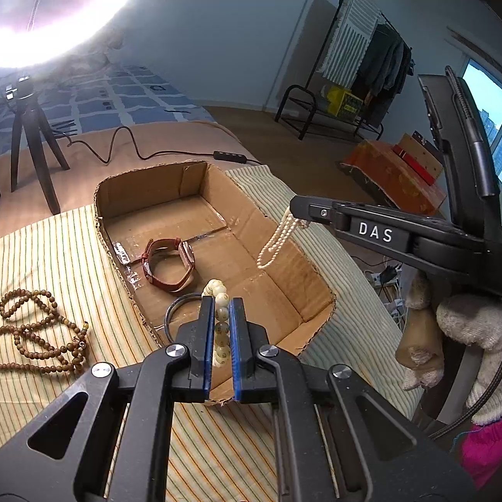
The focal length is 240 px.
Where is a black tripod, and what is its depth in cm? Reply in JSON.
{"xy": [38, 121], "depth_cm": 21.7}
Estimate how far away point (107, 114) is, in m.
0.543
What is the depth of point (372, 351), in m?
0.262
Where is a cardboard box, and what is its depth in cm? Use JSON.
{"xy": [190, 201], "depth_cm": 34.4}
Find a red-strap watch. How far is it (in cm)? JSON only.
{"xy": [171, 245], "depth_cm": 27.0}
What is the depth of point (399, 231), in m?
0.080
